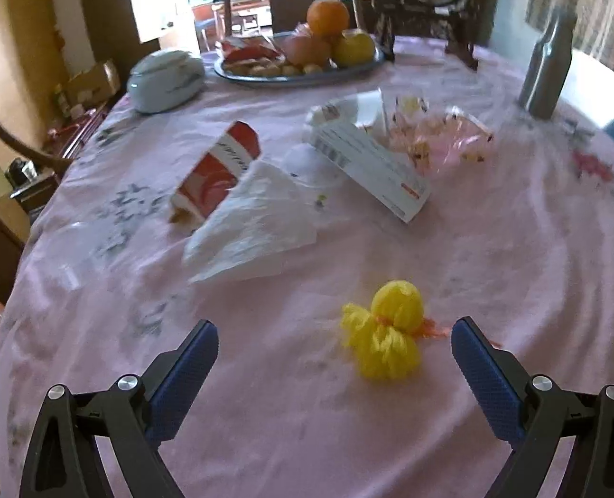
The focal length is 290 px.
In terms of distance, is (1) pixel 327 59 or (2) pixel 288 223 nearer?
(2) pixel 288 223

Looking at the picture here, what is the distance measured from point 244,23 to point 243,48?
370.6 cm

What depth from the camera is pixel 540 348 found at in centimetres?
14.3

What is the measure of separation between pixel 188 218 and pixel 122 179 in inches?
5.74

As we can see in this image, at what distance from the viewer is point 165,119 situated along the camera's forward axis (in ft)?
1.193

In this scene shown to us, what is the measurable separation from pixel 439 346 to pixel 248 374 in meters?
0.117

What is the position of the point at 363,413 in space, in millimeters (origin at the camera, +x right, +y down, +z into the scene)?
(29, 92, 142)

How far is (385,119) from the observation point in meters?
0.231

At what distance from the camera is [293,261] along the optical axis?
0.675 feet

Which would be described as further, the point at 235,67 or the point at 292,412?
the point at 235,67

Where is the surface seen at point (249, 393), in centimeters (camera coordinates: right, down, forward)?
(-3.5, 8.3, 15.3)

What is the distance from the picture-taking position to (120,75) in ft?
5.098

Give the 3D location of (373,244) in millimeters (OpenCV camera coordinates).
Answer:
(49, -3, 210)

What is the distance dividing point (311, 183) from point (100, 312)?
0.199 metres

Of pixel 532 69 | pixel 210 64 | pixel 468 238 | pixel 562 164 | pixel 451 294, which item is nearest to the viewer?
pixel 451 294

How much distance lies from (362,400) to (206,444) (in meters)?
0.095

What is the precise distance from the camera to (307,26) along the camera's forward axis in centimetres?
38.5

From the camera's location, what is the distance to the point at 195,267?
0.178 meters

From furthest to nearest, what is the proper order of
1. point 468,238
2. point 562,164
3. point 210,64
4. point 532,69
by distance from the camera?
point 210,64, point 532,69, point 562,164, point 468,238

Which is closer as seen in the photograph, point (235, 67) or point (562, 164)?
point (562, 164)

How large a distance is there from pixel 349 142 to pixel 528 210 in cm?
18.4

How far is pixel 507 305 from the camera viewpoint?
6.68 inches

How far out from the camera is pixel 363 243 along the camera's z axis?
21.1 centimetres
